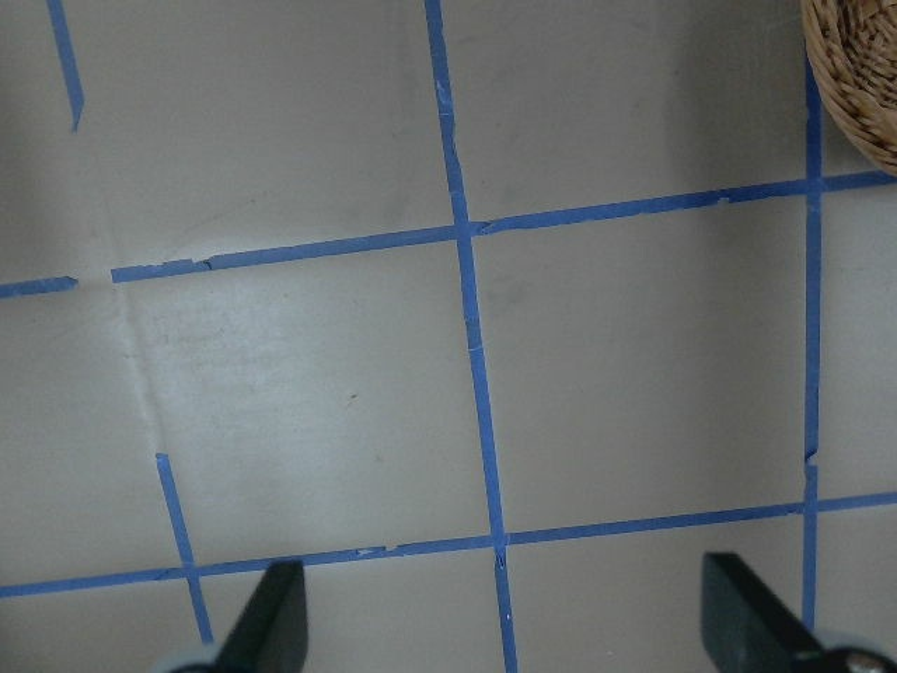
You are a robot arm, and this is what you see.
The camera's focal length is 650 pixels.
* **forward reach from fingertips to the basket near (851, 34):** 260 mm.
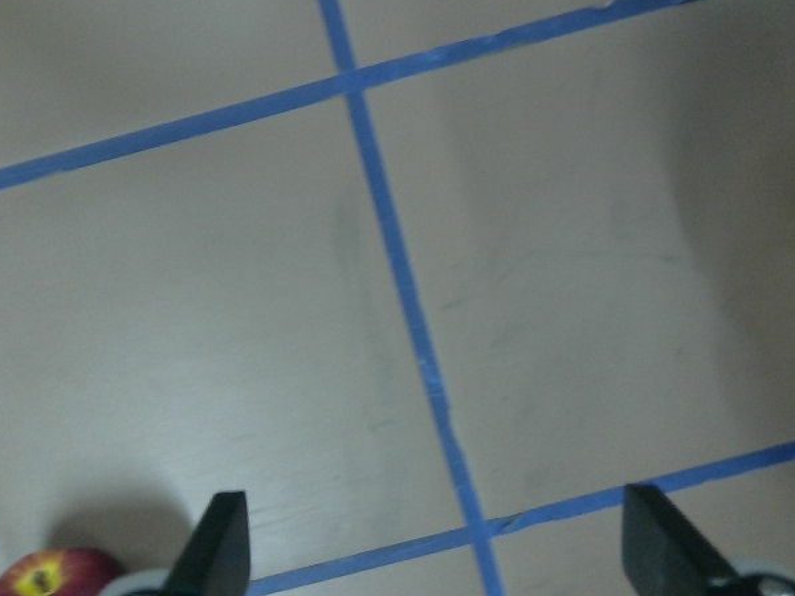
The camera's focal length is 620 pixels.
* **forward reach from fingertips to the apple near (57, 571):** 130 mm.
